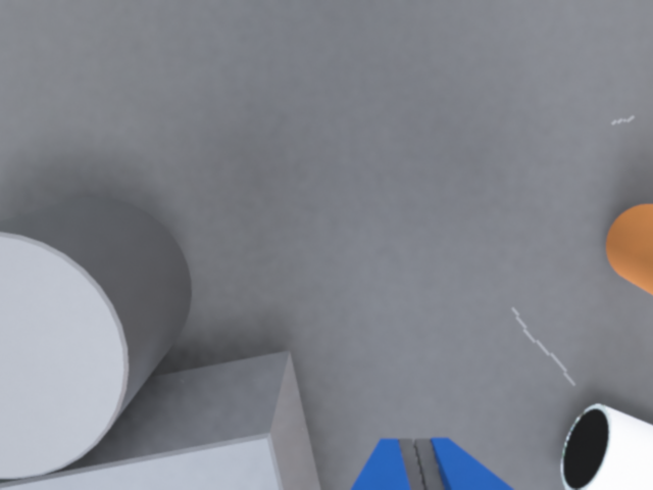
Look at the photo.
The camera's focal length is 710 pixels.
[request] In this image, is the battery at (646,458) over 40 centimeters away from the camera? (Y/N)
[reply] N
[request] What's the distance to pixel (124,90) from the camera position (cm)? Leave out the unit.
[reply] 19.7
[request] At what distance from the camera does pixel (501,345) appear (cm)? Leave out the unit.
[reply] 20.7
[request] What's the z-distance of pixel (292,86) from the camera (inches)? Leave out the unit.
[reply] 7.7
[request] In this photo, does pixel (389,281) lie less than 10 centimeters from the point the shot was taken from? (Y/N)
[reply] N
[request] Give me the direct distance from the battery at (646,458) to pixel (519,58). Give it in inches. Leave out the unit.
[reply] 4.4
